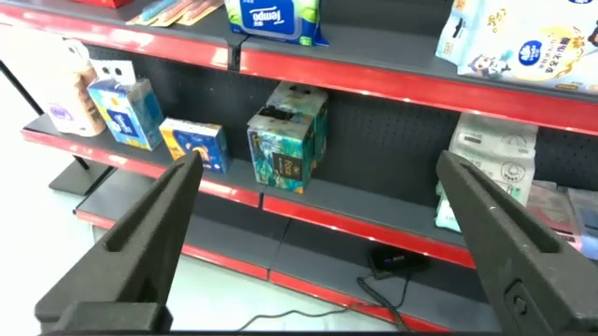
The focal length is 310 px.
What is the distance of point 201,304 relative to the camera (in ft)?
3.37

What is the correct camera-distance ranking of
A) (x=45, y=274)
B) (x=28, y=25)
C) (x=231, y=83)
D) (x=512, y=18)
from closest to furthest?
(x=512, y=18)
(x=28, y=25)
(x=231, y=83)
(x=45, y=274)

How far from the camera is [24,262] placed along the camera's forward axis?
41.66 inches

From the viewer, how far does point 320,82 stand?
493mm

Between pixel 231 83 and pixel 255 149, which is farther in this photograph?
pixel 231 83

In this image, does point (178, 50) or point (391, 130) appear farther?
point (391, 130)

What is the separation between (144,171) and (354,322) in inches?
31.21

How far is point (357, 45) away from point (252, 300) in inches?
33.87

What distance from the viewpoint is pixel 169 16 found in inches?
22.28

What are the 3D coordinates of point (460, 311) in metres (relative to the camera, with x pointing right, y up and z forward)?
(0.501, -0.423, 0.942)

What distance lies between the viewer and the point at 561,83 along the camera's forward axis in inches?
16.11

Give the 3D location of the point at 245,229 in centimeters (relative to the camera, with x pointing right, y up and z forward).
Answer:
(-18.6, -19.3, 107.6)

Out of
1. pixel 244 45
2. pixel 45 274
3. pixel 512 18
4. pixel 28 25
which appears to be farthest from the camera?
pixel 45 274

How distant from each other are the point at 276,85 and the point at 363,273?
648 mm

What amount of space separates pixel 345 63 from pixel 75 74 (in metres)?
0.76

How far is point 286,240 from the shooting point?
1054mm

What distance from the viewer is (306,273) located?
38.55 inches

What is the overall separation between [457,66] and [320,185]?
0.43m

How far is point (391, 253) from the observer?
1.01 m

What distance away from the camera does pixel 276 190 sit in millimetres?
784

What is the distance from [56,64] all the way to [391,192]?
94.6cm

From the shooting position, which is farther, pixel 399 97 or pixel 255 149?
pixel 255 149

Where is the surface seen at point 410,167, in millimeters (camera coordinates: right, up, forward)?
(311, 19, 843)
